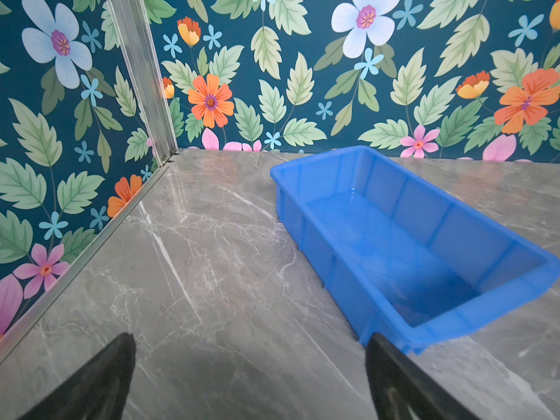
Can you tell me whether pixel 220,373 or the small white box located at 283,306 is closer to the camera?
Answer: Can't see any small white box.
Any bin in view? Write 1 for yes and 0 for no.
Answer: 1
